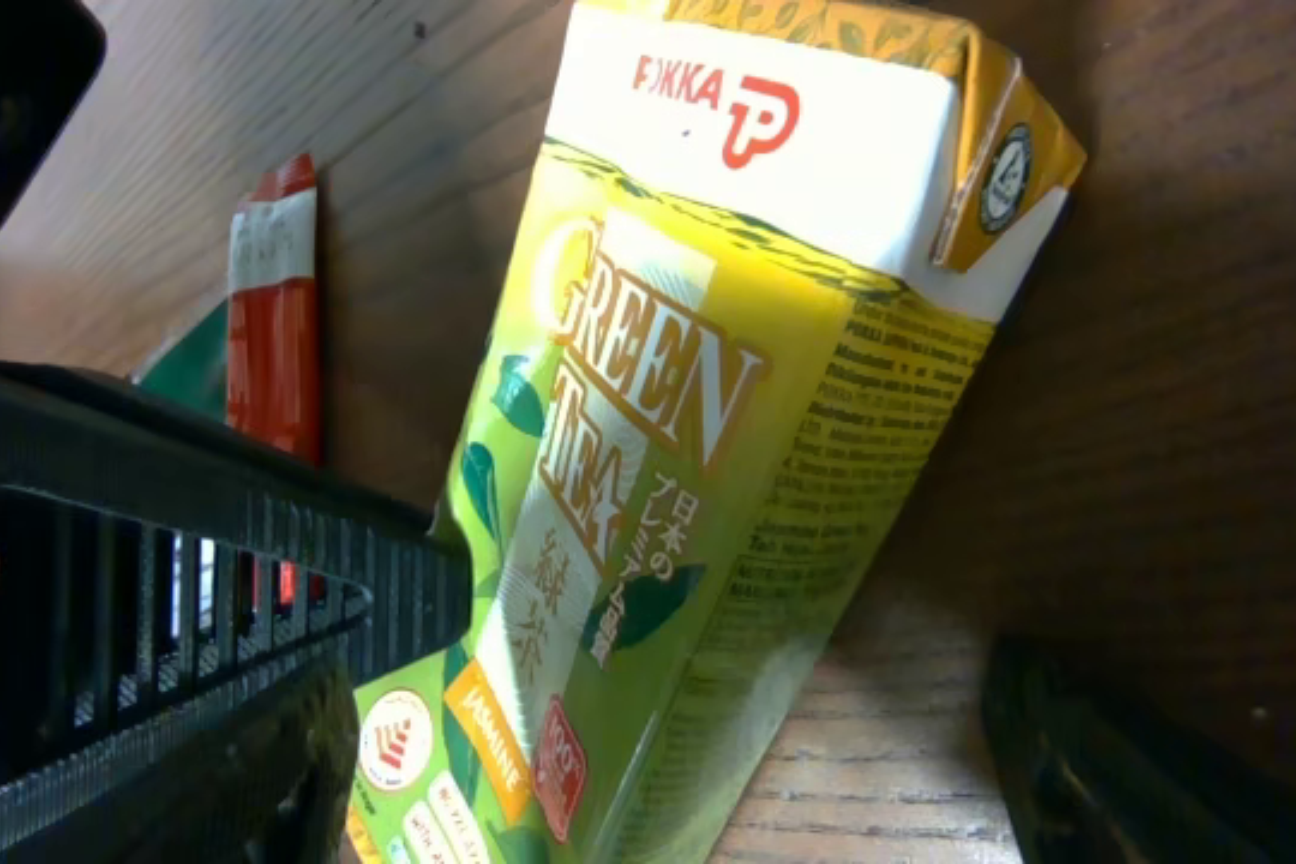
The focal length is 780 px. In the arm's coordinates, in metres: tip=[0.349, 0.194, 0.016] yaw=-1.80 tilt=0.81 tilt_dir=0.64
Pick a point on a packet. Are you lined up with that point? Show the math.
Packet: pixel (812, 157)
Going straight down, the gripper lands at: (650, 714)
Offset right in the picture ~ 0.027 m
Offset up in the picture ~ 0.060 m
Picture right, in the arm's axes = (cos(yaw), sin(yaw)) = (cos(-1.80), sin(-1.80)) = (-0.227, -0.974)
Picture up, in the arm's axes = (-sin(yaw), cos(yaw)) = (0.974, -0.227)
Move = offset right * picture right + offset up * picture up = 0.027 * (-0.227, -0.974) + 0.060 * (0.974, -0.227) = (0.052, -0.040) m
Target = tip + move = (0.349, 0.194) + (0.052, -0.040) = (0.401, 0.154) m
Distance to move = sqrt(0.052**2 + (-0.040)**2) = 0.066 m
Lined up (within 0.02 m)? 0.066 >= 0.02, so no
